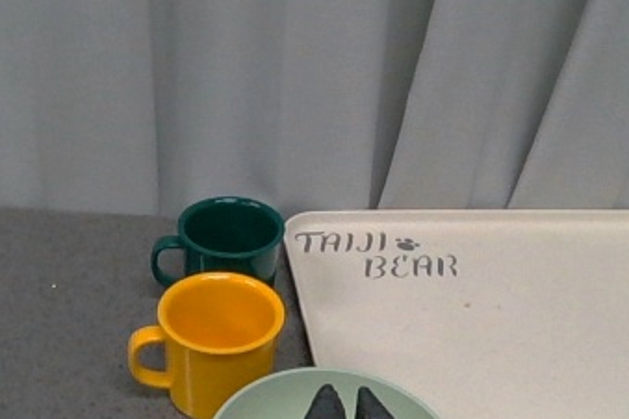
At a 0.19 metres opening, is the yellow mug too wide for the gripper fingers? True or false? False.
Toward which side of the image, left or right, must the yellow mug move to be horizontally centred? Right.
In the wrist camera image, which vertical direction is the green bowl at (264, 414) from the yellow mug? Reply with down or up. Down.
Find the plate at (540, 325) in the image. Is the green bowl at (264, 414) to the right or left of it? Left.
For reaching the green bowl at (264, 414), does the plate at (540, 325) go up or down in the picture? Down.
